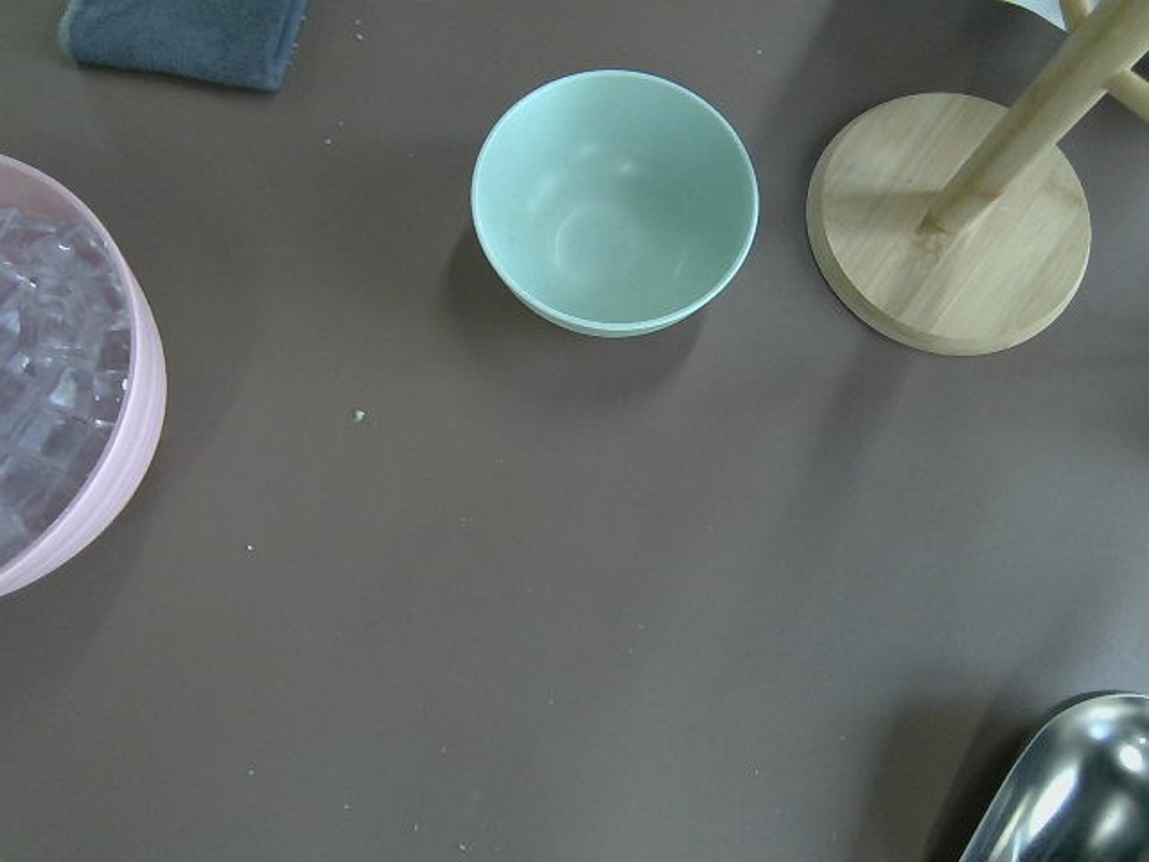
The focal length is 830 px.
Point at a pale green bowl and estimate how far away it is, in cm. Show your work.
Location: (611, 324)
Edge pixels: (515, 102), (712, 299)
Size in pixels = sqrt((712 - 515)**2 + (299 - 102)**2) = 279 px
Real size ~ 13.4 cm
Depth = focal length * real size / size in pixels = 830 * 13.4 / 279 = 39.9 cm
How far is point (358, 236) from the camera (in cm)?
44.2
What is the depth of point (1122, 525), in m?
0.413
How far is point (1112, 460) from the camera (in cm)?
42.1
